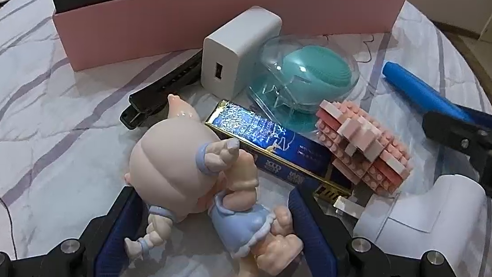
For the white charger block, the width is 3 cm.
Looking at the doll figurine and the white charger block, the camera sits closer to the doll figurine.
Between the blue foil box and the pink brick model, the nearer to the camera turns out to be the pink brick model.
